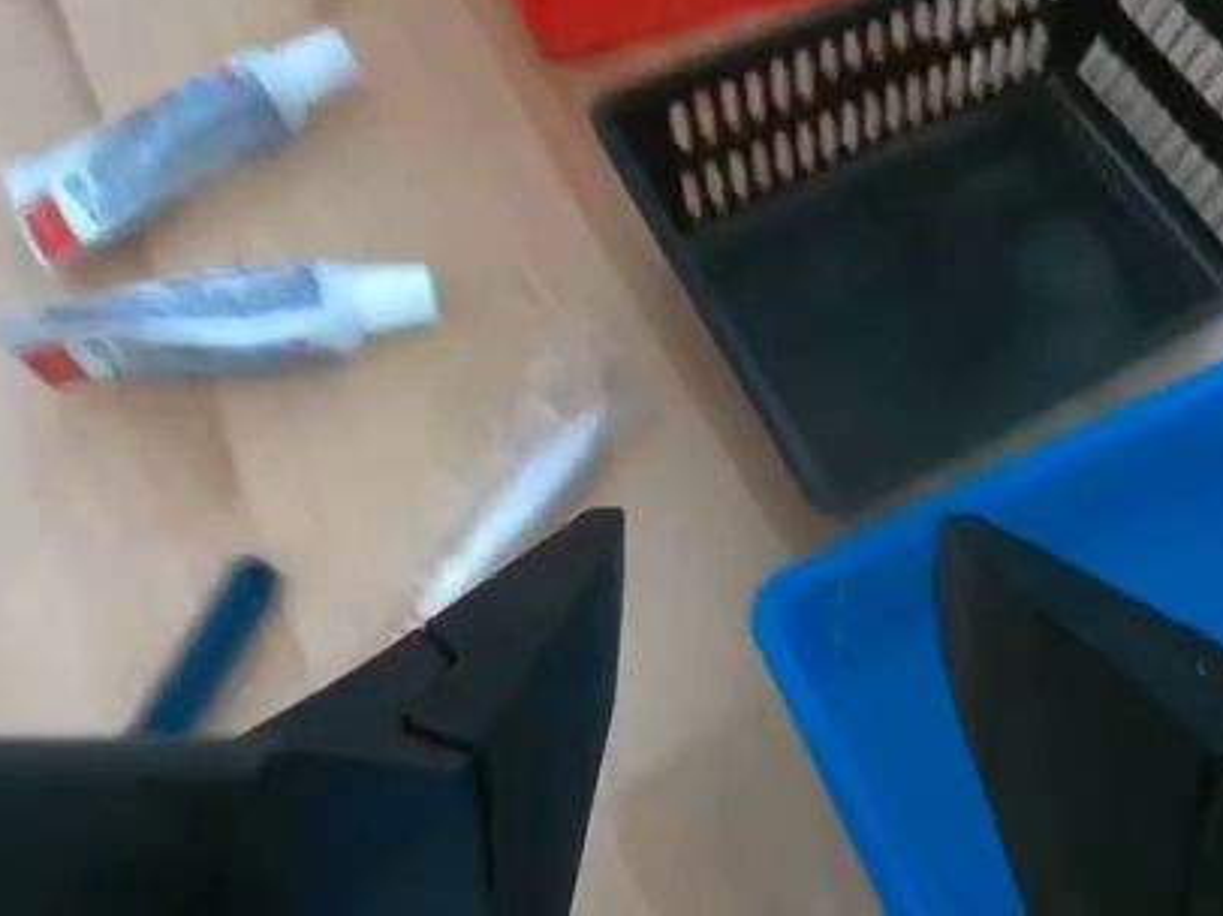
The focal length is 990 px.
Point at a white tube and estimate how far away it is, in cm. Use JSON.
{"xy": [263, 317], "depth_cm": 23.9}
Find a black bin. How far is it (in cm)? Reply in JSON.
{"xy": [977, 179], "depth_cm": 27.2}
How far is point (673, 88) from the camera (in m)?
0.23
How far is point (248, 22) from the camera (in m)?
0.31
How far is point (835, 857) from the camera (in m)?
0.21
